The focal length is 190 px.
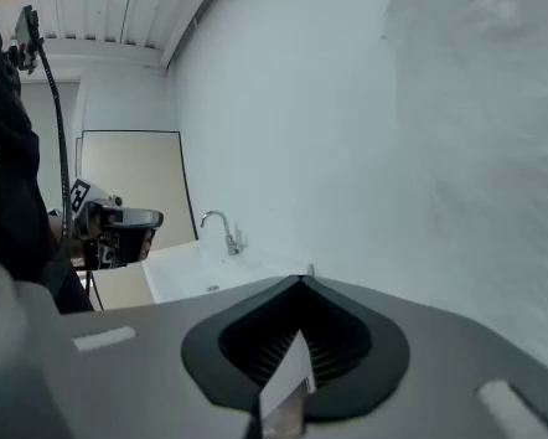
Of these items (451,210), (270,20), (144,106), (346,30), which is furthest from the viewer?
(144,106)

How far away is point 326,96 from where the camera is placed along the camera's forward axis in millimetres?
496

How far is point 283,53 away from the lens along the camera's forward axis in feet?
1.89

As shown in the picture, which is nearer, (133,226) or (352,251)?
(133,226)

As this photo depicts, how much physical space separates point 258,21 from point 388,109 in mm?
854

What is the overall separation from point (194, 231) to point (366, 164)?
163.6cm

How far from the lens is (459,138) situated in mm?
270

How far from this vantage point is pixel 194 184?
1.56 m

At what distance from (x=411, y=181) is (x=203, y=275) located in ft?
2.95

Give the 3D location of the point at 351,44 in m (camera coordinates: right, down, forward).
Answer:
(0.221, -0.526, 0.378)

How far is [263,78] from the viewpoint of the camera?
689 mm

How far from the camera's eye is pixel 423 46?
9.66 inches

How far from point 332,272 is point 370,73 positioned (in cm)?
65.8

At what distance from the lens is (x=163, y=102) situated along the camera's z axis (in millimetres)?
1860

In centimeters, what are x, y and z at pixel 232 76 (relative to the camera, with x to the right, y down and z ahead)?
(-26.4, -79.1, 86.6)

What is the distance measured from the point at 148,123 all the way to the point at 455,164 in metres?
2.58

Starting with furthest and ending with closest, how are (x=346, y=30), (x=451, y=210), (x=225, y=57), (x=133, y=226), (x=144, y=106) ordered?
(x=144, y=106), (x=225, y=57), (x=346, y=30), (x=451, y=210), (x=133, y=226)

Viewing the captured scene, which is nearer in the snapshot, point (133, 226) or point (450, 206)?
point (133, 226)

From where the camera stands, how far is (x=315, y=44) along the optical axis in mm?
463

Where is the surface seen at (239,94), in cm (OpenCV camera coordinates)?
(-19.8, -63.7, 84.0)

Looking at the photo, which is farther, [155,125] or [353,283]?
[155,125]

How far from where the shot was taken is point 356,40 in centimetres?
36.3

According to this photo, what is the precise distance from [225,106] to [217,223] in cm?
77.8
